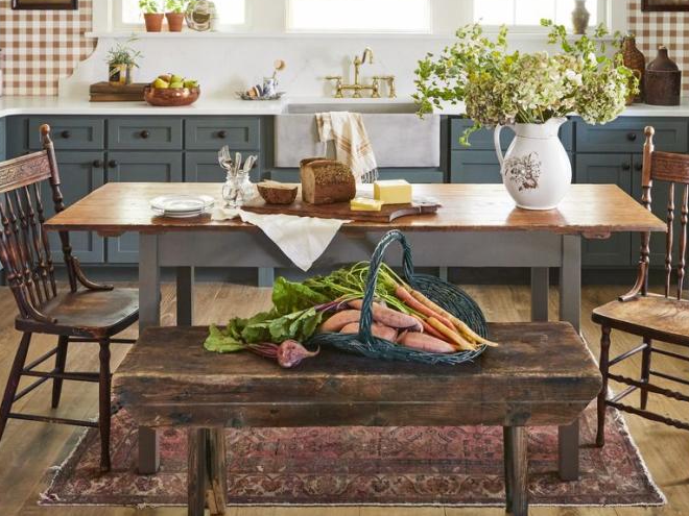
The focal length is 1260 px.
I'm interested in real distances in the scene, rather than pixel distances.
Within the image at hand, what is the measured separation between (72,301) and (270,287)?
8.62ft

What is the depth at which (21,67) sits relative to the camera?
712 centimetres

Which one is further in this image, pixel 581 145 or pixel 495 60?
pixel 581 145

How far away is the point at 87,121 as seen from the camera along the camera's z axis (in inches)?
251

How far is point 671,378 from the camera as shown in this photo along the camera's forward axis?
3920 mm

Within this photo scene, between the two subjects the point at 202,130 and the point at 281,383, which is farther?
the point at 202,130

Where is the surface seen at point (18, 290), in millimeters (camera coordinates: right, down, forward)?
(-946, 94, 3678)

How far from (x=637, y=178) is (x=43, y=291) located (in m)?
3.44

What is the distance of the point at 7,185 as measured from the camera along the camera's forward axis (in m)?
3.85

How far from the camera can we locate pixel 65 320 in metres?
3.70

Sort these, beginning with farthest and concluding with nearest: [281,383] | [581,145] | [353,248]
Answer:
[581,145], [353,248], [281,383]

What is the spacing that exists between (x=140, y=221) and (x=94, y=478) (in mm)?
759

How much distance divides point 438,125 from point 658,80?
1255mm

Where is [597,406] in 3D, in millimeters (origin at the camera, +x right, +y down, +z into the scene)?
(805, 471, 3996)

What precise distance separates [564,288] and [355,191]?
27.8 inches

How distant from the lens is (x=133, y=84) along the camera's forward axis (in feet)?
22.3

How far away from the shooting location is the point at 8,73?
7.13m

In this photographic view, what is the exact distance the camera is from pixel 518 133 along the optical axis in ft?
12.1

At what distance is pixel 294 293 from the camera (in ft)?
10.2

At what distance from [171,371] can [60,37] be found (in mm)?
4677

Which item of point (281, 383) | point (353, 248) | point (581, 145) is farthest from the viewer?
point (581, 145)

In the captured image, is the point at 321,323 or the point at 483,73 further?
the point at 483,73

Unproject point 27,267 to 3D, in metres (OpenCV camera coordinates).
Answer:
(-0.97, 0.03, 3.87)
